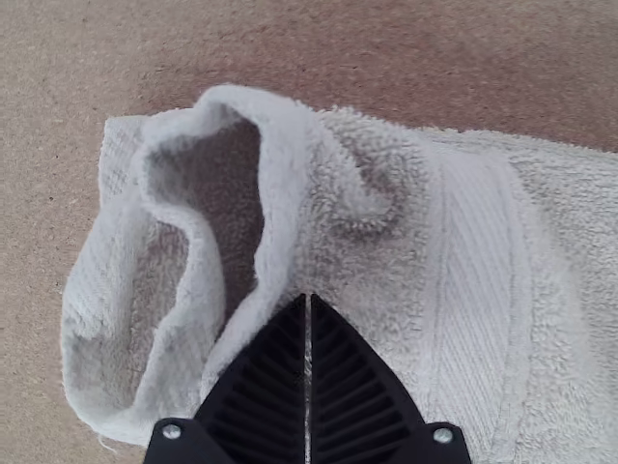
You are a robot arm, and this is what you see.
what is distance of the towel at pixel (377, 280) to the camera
16.2 cm
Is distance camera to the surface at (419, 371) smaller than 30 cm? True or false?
true
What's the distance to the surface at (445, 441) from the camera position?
9.2 cm
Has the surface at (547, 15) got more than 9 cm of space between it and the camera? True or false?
true
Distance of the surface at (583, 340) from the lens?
16.3 cm
